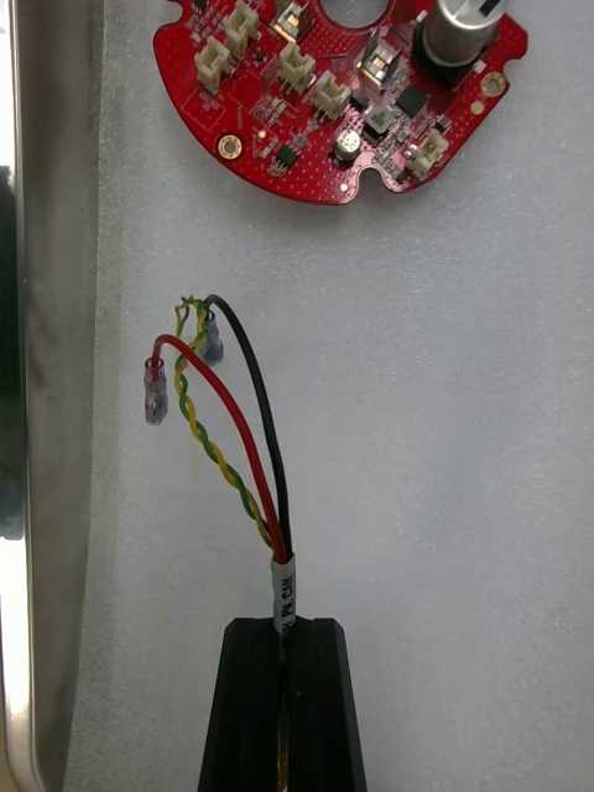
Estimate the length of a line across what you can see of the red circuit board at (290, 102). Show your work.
Real size ≈ 8.3 cm
Opposite edges: (172, 102), (498, 102)
Size in the image = 498 - 172 = 326 px
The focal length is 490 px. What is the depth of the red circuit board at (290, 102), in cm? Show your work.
Distance = focal length · real size / size in the image = 490 · 8.3 / 326 = 12.5 cm
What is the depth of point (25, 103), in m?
0.121
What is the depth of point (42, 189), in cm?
13.0
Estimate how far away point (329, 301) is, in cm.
14.4
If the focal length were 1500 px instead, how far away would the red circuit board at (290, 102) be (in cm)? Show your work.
Distance = focal length · real size / size in the image = 1500 · 8.3 / 326 = 38.2 cm
